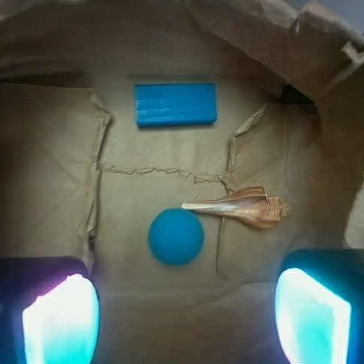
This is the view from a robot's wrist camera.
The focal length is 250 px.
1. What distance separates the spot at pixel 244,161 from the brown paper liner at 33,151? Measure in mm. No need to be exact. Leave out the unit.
162
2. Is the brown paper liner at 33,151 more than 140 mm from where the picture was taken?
yes
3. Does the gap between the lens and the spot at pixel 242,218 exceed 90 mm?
yes
